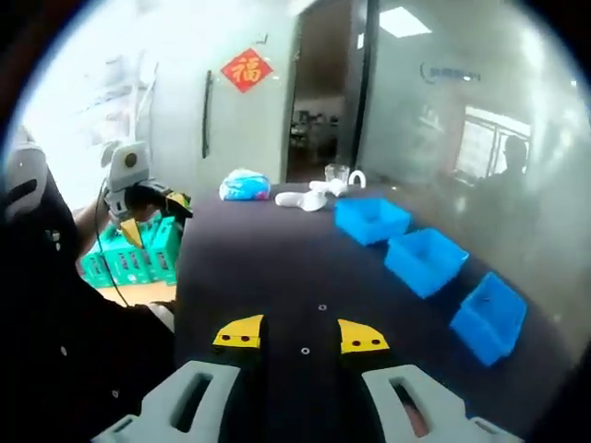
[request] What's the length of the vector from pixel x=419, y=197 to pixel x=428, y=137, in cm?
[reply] ~22 cm
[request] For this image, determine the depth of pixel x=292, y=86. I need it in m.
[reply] Pixel x=292, y=86 sits about 1.34 m away.
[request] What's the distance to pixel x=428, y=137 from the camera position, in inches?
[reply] Roughly 20 in.
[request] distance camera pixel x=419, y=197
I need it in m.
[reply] Around 0.60 m.
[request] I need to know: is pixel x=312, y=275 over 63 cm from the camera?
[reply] no
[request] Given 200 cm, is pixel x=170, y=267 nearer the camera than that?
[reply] yes
